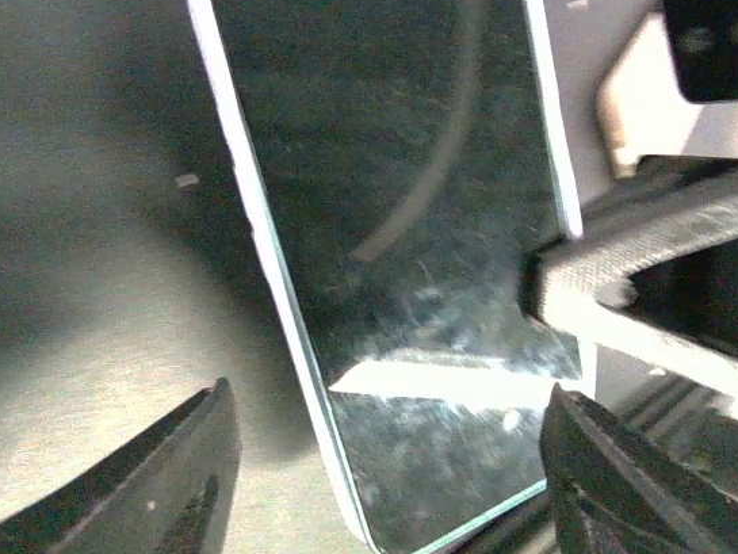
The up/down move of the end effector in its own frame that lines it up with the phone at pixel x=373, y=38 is 6 centimetres up.
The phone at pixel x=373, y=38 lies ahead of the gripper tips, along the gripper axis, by 4 centimetres.
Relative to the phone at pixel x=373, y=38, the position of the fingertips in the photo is lower.
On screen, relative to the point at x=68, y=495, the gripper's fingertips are higher.
